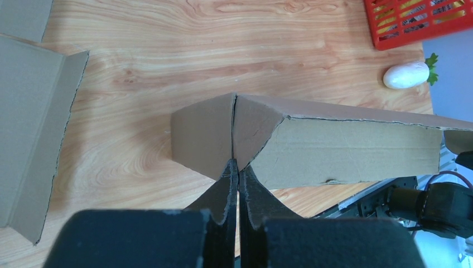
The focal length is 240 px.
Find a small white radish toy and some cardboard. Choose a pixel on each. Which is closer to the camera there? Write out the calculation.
Small white radish toy: at (408, 75), depth ≈ 49.0 cm
Cardboard: at (42, 73), depth ≈ 25.2 cm
Compare the depths: 25.2 < 49.0
Answer: cardboard
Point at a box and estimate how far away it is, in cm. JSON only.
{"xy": [309, 143], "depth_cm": 17.8}
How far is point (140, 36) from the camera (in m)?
0.299
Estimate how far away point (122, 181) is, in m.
0.285
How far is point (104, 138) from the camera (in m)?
0.278
